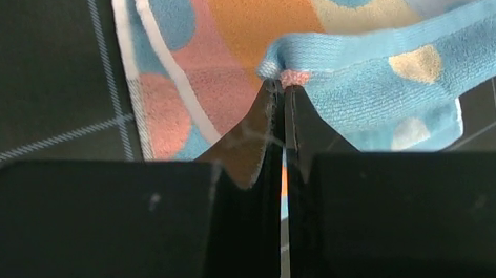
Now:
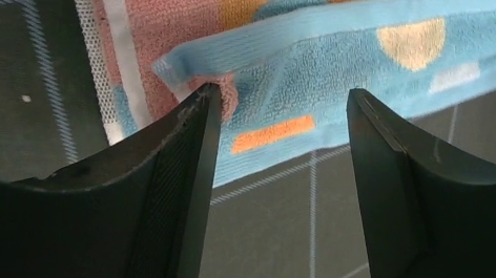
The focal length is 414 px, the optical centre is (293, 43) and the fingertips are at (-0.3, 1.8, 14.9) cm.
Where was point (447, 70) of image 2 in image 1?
[401, 129]
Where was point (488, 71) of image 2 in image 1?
[436, 131]
